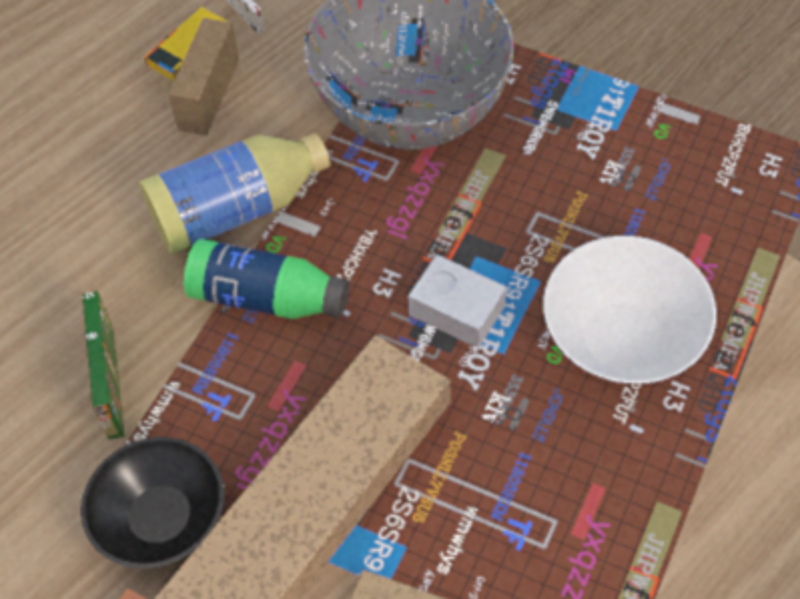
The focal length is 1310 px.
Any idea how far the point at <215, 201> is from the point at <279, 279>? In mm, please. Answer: roughly 87 mm
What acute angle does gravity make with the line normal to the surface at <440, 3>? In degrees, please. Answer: roughly 70 degrees
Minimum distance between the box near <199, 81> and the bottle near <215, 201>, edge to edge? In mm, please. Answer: roughly 52 mm
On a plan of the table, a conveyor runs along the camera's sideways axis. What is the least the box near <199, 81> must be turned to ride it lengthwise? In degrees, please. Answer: roughly 76 degrees
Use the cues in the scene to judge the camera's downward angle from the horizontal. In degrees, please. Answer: roughly 58 degrees
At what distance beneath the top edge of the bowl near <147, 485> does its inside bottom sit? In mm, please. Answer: roughly 23 mm
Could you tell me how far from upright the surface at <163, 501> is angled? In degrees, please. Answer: roughly 90 degrees
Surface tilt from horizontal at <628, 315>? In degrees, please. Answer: roughly 1 degree
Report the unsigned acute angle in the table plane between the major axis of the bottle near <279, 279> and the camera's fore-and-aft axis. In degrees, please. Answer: roughly 73 degrees
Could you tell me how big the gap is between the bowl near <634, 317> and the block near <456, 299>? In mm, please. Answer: roughly 37 mm
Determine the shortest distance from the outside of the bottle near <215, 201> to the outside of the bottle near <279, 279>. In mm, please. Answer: roughly 6 mm
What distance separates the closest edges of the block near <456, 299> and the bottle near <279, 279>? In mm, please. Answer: roughly 48 mm
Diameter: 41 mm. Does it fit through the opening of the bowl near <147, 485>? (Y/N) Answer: Y
